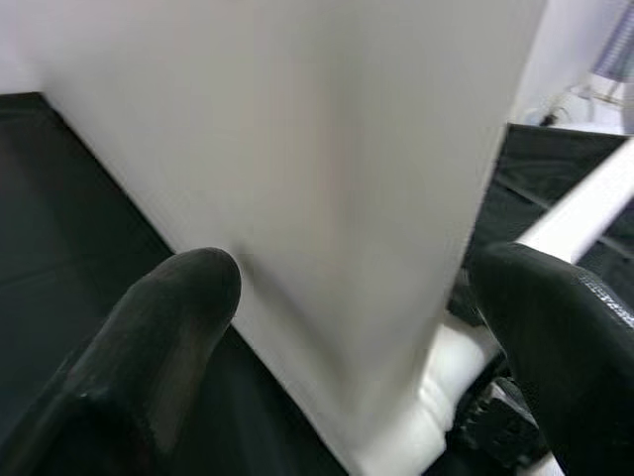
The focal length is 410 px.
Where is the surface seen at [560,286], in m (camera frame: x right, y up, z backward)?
(0.043, -0.009, -0.073)

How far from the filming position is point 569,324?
68 mm

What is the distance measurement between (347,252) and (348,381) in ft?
0.143

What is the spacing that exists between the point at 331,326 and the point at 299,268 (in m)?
0.016

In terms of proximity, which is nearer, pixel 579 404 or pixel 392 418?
pixel 579 404

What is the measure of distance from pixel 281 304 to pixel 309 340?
1.2 centimetres

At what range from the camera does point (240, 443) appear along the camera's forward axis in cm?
19.8

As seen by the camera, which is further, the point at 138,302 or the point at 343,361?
the point at 343,361

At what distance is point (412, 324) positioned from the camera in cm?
9.2

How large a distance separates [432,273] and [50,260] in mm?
292

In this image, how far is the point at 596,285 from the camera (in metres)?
0.071

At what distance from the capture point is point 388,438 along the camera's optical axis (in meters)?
0.140

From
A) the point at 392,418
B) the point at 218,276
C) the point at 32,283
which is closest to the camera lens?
the point at 218,276

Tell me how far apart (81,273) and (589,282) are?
0.299 metres

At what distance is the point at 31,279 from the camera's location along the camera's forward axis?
0.885 ft

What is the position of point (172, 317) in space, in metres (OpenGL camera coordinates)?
(-0.025, -0.013, -0.067)

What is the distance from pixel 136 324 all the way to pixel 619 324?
75mm

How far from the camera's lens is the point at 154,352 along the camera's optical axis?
6.1cm

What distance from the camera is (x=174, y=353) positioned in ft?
0.211

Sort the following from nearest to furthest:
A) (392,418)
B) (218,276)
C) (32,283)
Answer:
(218,276) < (392,418) < (32,283)

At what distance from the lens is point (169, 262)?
8.5 centimetres

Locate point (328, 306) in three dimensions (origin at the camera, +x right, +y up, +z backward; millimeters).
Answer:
(2, -15, -90)
